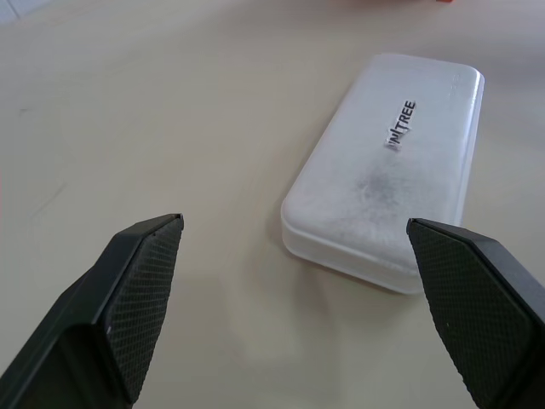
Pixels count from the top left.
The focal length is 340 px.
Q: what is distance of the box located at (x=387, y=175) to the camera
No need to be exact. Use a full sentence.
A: The camera is separated from the box located at (x=387, y=175) by 6in.
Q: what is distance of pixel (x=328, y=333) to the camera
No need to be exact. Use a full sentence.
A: The camera is separated from pixel (x=328, y=333) by 6in.
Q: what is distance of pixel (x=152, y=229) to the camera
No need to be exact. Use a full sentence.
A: The camera is separated from pixel (x=152, y=229) by 3in.
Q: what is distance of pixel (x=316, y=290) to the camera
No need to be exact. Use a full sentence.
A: The camera is separated from pixel (x=316, y=290) by 6in.
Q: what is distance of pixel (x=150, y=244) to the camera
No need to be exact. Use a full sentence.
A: The camera is separated from pixel (x=150, y=244) by 3in.
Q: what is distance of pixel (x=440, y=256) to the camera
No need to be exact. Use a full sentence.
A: The camera is separated from pixel (x=440, y=256) by 3in.
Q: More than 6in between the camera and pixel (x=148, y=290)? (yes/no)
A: No.
